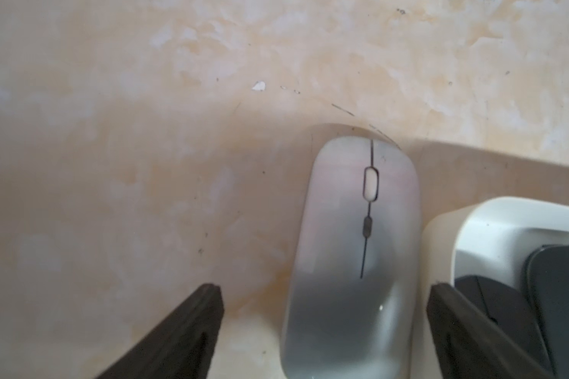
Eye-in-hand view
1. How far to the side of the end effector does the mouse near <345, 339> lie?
1.0 centimeters to the right.
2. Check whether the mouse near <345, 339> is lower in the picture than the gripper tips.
Yes.
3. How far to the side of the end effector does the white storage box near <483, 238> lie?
8.9 centimeters to the right.
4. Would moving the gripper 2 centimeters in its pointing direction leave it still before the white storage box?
Yes.
